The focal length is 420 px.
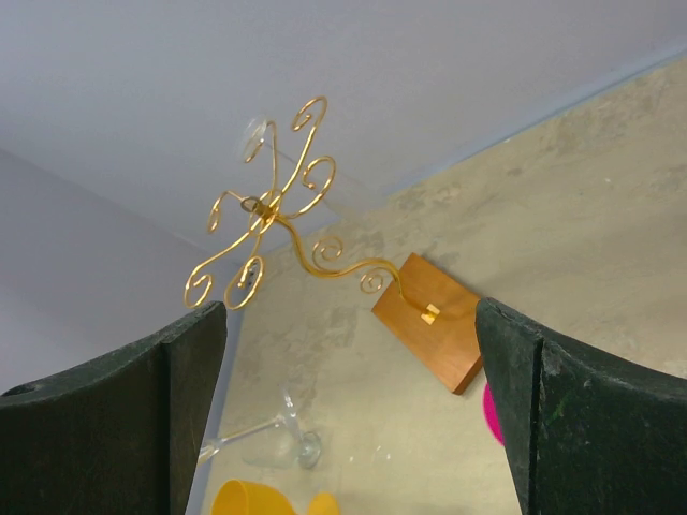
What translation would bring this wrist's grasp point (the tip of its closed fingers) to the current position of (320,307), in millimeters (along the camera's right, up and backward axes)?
(-59, -72, -688)

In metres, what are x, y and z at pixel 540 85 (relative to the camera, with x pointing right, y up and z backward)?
(0.279, 0.262, -0.614)

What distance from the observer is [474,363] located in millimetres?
532

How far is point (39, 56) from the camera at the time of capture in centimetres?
63.3

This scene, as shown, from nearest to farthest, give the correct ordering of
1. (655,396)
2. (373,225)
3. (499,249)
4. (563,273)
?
(655,396) < (563,273) < (499,249) < (373,225)

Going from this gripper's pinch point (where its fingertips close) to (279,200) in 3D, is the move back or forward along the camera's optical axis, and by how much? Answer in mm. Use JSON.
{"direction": "forward", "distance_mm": 280}

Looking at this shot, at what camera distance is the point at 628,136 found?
0.529 metres

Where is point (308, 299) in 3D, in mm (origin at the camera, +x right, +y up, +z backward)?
(-88, -76, -878)

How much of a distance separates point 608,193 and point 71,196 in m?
0.992

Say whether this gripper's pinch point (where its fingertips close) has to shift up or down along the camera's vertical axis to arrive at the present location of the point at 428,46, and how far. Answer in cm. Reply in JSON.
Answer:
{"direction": "up", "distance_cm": 31.5}

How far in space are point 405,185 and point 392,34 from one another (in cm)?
29.2

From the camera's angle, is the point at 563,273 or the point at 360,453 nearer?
the point at 563,273

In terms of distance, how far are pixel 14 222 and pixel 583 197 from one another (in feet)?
3.234

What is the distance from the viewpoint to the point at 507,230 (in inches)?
23.73

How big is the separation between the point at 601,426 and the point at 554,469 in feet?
0.082

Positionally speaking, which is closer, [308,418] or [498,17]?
[498,17]

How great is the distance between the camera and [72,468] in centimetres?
7.0

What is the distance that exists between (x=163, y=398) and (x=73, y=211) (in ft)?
3.159

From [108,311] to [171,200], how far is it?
0.271 meters

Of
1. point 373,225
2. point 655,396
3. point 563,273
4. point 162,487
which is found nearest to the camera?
point 655,396

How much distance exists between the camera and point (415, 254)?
26.83 inches

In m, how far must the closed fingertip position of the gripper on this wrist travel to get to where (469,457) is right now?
0.444

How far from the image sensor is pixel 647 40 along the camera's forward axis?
54.3 centimetres

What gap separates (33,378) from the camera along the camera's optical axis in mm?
754

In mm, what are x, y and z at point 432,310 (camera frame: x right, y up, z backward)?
(118, -69, -612)

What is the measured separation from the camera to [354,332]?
2.422ft

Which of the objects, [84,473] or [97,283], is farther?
[97,283]
